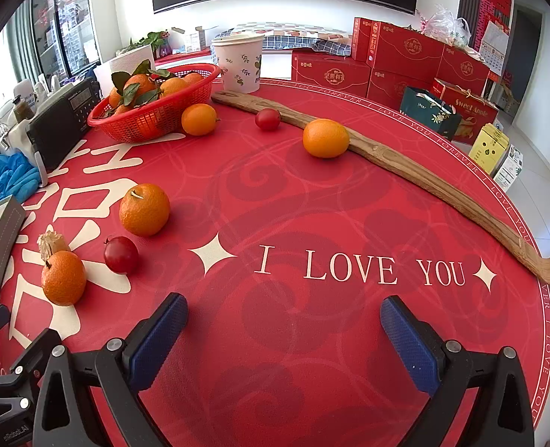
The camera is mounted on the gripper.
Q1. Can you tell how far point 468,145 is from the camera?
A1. About 0.995m

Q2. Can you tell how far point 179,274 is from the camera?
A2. About 0.123m

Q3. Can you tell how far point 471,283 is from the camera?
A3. About 0.110m

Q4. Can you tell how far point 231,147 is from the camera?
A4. About 0.196m

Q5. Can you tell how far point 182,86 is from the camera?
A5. About 0.183m

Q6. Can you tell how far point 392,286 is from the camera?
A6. About 0.115m

